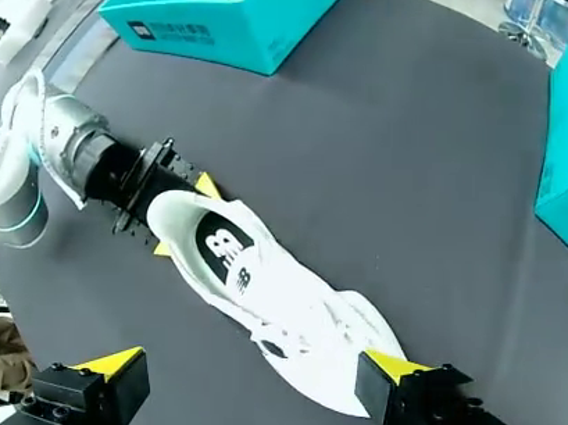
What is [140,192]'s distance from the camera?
31.5 centimetres

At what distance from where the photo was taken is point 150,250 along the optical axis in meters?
0.36

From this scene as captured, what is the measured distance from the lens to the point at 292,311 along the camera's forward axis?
0.23 m

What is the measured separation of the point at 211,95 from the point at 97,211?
256 millimetres

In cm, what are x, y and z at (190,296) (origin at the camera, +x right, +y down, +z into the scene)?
(-11.1, 10.0, 32.7)

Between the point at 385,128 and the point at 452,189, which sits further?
the point at 385,128

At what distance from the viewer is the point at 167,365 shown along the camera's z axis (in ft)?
1.01

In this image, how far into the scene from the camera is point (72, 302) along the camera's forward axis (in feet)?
1.20

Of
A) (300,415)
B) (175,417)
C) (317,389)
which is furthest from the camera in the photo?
(175,417)

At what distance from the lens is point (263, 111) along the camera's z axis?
1.231ft

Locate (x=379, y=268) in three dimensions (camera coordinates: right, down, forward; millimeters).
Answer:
(102, 57, 292)

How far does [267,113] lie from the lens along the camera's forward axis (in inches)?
14.69

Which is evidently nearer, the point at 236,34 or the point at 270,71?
the point at 236,34

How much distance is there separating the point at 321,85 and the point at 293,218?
0.622ft

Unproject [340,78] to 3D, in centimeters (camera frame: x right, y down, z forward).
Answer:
(8.0, -18.4, 36.5)

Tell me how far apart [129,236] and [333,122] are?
314 mm

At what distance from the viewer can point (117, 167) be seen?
27.4cm

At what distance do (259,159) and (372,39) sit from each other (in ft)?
0.86

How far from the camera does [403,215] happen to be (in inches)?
11.86

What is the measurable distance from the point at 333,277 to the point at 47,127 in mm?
393

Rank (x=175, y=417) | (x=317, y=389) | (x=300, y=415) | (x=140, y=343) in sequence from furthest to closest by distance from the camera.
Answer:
(x=140, y=343), (x=175, y=417), (x=300, y=415), (x=317, y=389)

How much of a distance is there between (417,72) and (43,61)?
118.1 centimetres

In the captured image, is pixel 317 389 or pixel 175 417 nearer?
pixel 317 389
